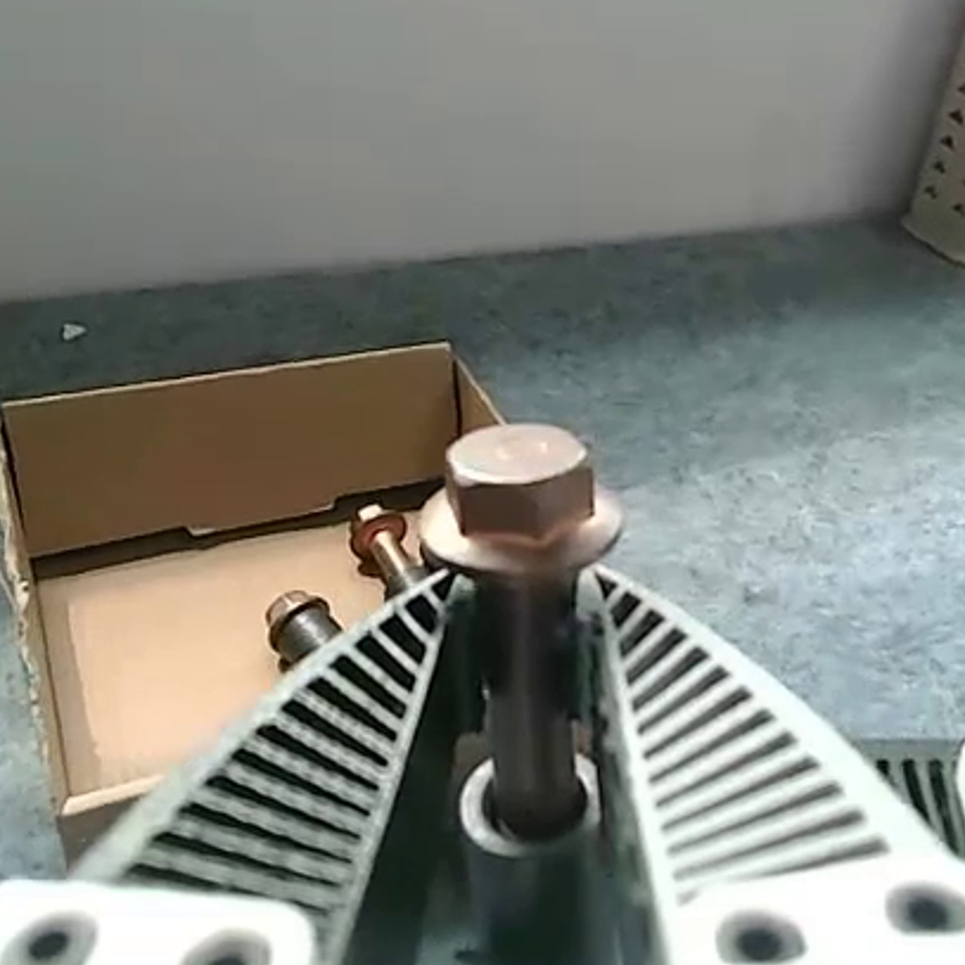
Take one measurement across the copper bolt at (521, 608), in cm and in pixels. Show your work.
Physical size ≈ 4.8 cm
Endpoints: (521, 425), (521, 838)
Size in the image = 838 − 425 = 413 px
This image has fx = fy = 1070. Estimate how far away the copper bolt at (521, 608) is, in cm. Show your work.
Depth = focal length × physical size ÷ size in the image = 1070 × 4.8 ÷ 413 = 12.4 cm
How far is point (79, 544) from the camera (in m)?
0.344
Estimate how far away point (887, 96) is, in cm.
63.9
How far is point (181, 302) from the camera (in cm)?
48.6
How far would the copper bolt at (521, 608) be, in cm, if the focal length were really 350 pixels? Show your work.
Depth = focal length × physical size ÷ size in the image = 350 × 4.8 ÷ 413 = 4.1 cm
